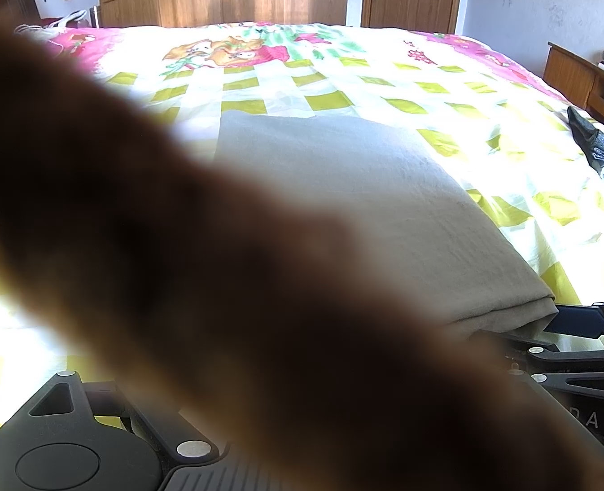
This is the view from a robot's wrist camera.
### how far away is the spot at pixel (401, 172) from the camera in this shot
25.4 cm.

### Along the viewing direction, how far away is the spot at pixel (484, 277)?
17.2 cm.

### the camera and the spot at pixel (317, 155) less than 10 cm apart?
No.

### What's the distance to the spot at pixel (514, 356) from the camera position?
11.6 cm.

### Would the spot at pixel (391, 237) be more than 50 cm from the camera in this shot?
No.

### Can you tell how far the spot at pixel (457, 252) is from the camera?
18.9 cm.

